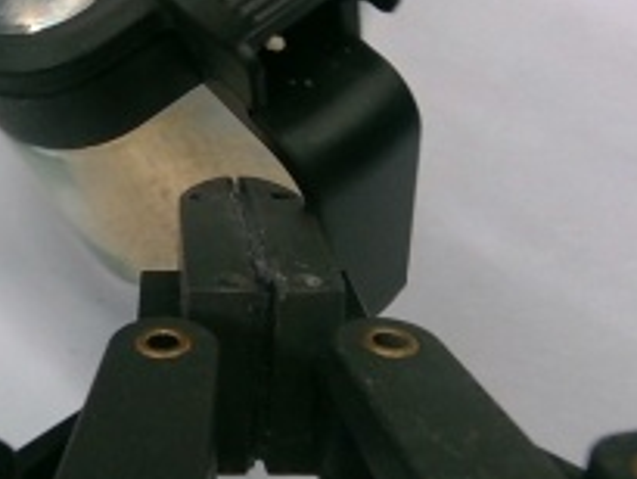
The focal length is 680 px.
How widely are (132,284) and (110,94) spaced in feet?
0.238

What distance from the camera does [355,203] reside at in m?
0.088

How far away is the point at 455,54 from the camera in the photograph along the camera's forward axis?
179mm

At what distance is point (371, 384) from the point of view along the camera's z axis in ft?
0.221

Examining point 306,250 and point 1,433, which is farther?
point 1,433

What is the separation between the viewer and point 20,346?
149mm

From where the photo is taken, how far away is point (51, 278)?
6.12 inches

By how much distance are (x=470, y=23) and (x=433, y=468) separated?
0.488 feet

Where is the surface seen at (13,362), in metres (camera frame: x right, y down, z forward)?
(-0.070, 0.029, 0.147)

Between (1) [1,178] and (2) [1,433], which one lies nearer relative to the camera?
(2) [1,433]

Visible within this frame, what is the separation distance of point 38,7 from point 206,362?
0.176 feet

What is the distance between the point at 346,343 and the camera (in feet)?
0.240

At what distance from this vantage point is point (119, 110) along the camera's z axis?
0.093 meters

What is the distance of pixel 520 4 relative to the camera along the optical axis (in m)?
0.185

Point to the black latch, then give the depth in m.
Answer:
[340,110], 0.081 m

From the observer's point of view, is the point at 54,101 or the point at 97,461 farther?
the point at 54,101

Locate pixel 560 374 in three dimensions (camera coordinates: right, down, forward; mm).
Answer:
(46, 26, 146)
